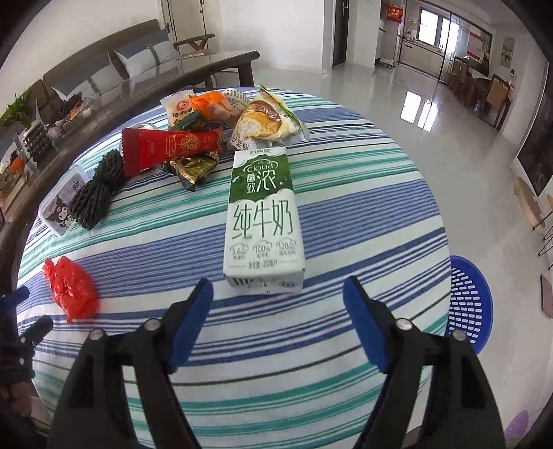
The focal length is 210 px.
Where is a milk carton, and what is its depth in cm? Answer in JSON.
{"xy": [262, 221], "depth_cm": 12.8}
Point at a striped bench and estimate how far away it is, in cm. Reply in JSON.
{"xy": [345, 165], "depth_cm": 21.7}
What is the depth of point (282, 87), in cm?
158.6
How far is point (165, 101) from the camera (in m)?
0.182
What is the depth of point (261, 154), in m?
0.163
